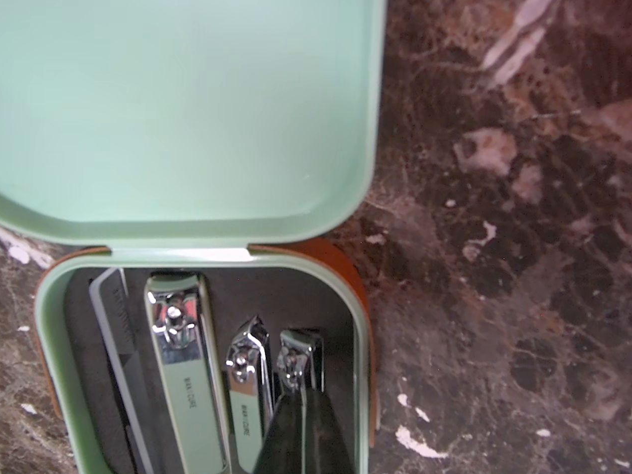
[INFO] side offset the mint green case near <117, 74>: Left 3.7 cm.
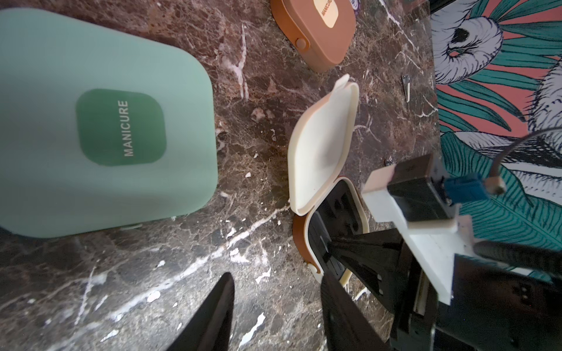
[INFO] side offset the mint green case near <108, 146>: Left 9.3 cm.
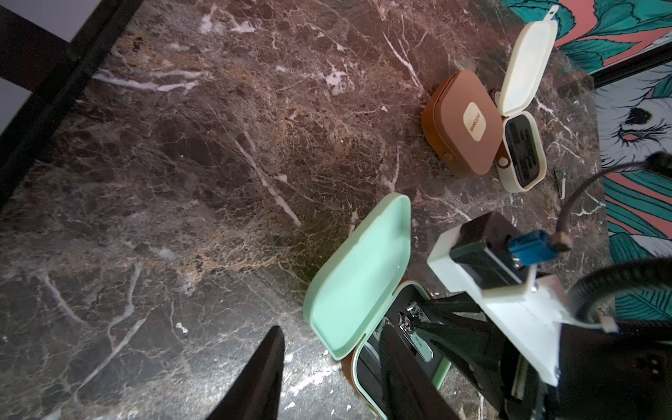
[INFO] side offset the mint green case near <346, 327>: Right 1.3 cm.
